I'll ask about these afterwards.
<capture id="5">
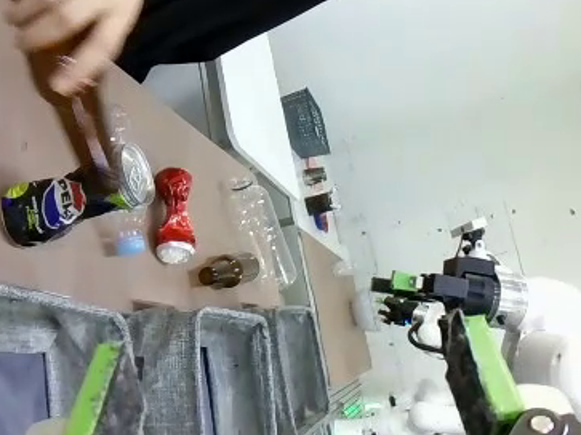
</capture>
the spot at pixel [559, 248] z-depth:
339.2cm
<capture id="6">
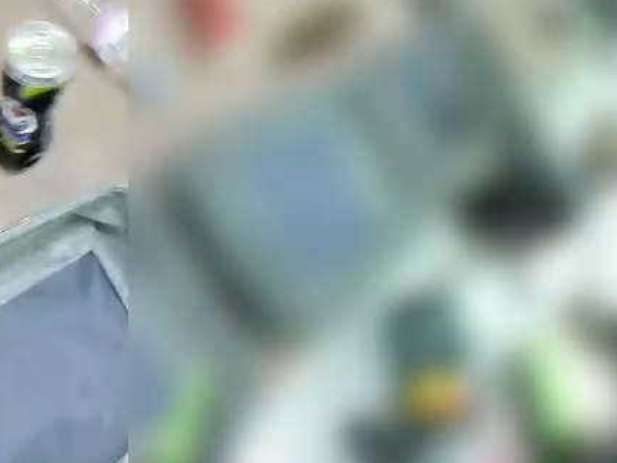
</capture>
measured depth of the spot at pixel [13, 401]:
34.5cm
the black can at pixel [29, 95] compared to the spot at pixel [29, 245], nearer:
the black can at pixel [29, 95]
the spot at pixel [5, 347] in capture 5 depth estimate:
41.6cm
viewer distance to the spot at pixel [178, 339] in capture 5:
53.6cm
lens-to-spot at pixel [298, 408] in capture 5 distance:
111.4cm
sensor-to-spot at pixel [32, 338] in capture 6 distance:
37.2cm
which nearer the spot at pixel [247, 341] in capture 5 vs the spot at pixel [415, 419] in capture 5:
the spot at pixel [247, 341] in capture 5
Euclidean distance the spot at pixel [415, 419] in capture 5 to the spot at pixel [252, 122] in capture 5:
121.9cm
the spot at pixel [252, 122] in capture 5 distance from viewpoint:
145.0cm
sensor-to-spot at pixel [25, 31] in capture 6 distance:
31.8cm
